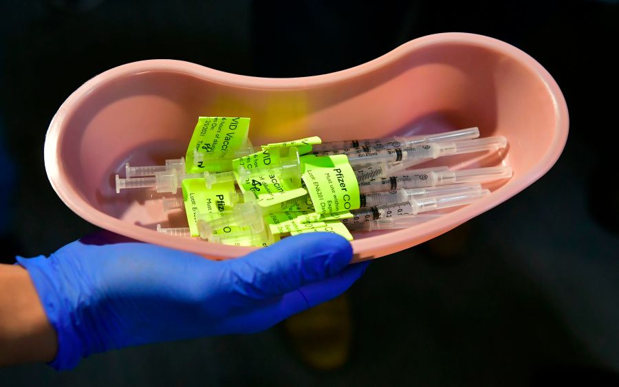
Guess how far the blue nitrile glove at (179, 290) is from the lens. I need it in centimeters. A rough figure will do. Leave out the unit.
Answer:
30
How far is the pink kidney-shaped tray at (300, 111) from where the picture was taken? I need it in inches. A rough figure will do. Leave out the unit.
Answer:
14
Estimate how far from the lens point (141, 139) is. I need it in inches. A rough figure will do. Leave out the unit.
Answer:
14
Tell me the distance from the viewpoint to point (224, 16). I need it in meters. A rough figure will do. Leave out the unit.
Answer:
0.49
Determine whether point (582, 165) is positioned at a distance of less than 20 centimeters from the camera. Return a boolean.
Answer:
False
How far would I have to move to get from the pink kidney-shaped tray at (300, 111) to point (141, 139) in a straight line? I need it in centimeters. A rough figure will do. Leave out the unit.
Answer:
9
